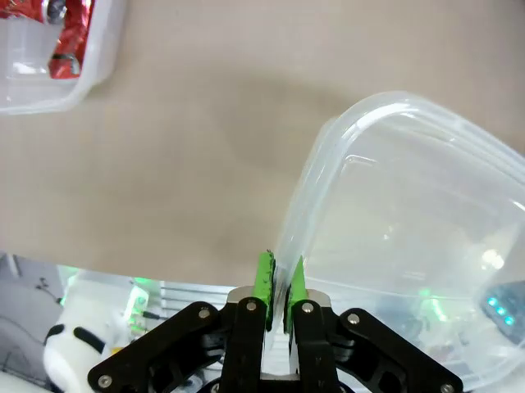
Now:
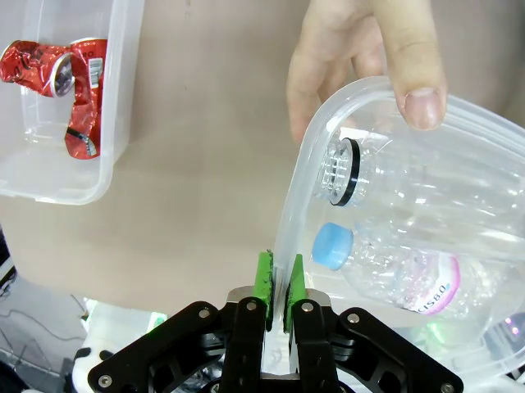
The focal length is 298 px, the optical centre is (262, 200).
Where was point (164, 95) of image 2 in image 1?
[153, 20]
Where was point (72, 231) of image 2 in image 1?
[47, 179]
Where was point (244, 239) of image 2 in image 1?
[233, 176]
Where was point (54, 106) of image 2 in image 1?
[41, 41]
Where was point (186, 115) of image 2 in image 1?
[175, 38]
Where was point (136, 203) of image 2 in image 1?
[116, 138]
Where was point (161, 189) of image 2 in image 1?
[144, 120]
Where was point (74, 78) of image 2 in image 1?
[65, 8]
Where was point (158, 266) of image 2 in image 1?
[138, 215]
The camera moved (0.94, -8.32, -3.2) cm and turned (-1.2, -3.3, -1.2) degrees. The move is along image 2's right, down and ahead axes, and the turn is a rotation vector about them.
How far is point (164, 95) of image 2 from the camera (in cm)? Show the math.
In image 1: (153, 20)
Lens distortion: too large to triangulate
Depth by eye ≈ 28.9 cm
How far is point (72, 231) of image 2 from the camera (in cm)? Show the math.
In image 1: (47, 179)
Lens distortion: too large to triangulate
Depth by eye ≈ 36.3 cm
